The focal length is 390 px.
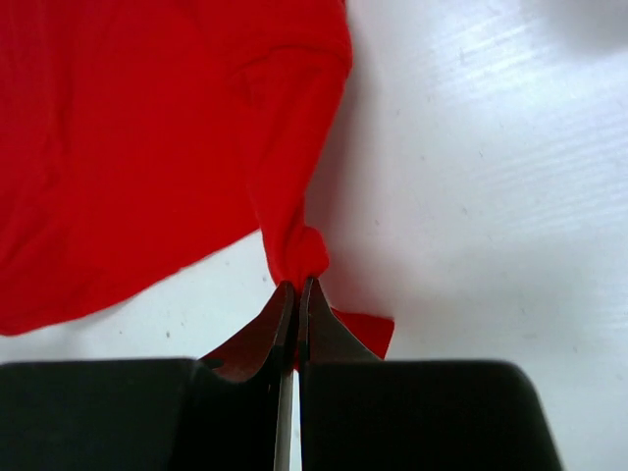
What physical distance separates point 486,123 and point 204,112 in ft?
0.611

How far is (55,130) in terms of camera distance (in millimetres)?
345

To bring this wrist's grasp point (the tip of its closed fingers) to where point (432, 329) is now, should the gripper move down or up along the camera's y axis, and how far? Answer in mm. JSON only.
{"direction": "down", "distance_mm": 34}

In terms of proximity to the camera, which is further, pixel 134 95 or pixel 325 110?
pixel 134 95

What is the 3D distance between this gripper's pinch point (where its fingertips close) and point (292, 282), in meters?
0.005

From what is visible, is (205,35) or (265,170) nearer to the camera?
(265,170)

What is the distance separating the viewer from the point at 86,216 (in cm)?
35.2

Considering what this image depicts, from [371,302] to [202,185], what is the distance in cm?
14.9

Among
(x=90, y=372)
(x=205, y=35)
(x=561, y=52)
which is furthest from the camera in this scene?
(x=205, y=35)

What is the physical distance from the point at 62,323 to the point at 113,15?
31.7cm

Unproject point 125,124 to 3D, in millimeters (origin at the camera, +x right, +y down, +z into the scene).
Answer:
(-153, -92, 310)

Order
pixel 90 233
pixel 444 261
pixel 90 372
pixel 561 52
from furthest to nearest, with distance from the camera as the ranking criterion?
pixel 90 233
pixel 444 261
pixel 561 52
pixel 90 372

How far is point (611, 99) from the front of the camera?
170 millimetres

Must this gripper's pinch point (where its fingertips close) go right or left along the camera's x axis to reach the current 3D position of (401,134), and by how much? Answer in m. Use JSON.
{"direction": "right", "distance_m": 0.053}

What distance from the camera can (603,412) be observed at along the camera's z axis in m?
0.195

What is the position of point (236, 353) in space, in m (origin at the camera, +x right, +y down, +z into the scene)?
(-0.016, 0.024, 0.080)

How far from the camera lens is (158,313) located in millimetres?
343

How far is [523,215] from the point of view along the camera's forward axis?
0.195 m

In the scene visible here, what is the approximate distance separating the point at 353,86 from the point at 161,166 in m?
0.165

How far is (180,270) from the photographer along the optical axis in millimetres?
320

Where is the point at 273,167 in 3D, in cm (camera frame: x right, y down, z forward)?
(-2.3, -3.8, 21.0)

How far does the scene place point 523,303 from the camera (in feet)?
0.664

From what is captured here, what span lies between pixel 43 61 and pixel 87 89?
51 mm

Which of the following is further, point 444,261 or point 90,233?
point 90,233

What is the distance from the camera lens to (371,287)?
241 millimetres

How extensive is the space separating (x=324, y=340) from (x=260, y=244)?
0.194 m

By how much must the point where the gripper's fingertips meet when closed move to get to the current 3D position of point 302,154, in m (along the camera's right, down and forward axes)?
(-0.002, -0.063, 0.054)
